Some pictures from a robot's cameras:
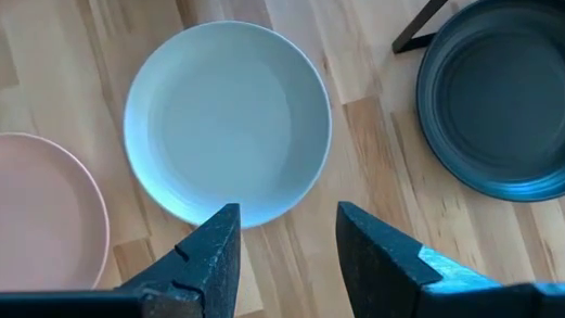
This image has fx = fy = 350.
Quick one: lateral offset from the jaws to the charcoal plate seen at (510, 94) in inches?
right 9.4

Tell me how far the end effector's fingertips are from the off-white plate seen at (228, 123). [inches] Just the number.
10.1

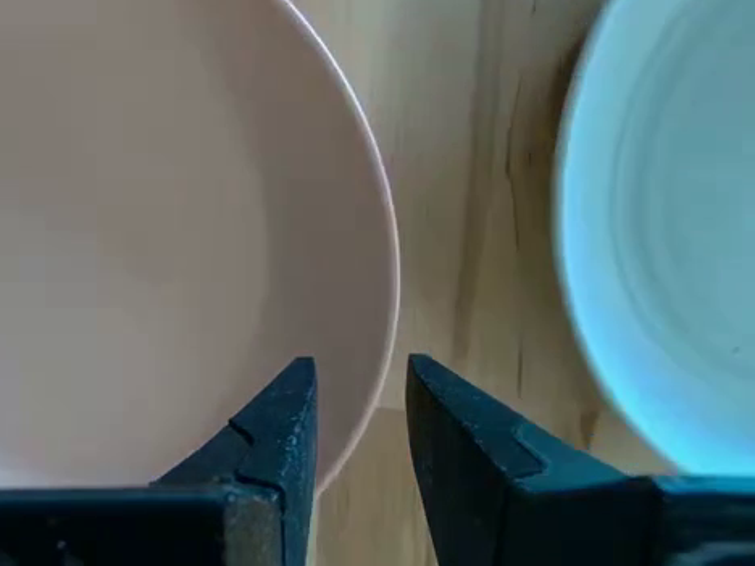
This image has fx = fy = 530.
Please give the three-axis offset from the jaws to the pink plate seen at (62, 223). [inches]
left 3.5, then up 0.7, then forward 2.5

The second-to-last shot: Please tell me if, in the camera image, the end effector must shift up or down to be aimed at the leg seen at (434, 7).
up

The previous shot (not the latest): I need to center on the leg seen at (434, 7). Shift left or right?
right

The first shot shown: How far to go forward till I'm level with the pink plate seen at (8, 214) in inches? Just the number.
8.8

